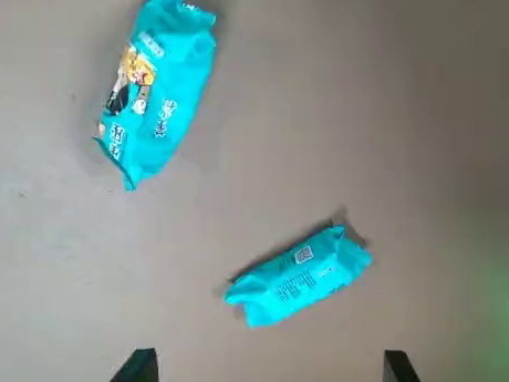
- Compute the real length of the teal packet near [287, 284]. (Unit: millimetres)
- 116 mm.
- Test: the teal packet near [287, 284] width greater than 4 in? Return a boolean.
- False
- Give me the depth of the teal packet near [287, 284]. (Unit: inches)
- 14.4 in.
